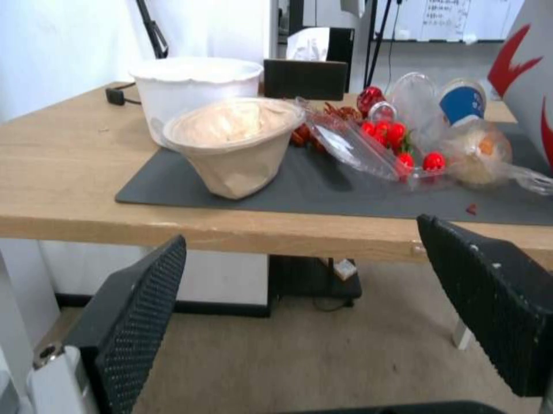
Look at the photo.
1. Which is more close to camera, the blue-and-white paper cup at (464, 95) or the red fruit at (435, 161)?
the red fruit
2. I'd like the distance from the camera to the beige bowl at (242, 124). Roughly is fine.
0.39 m
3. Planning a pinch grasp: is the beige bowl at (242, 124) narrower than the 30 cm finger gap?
yes
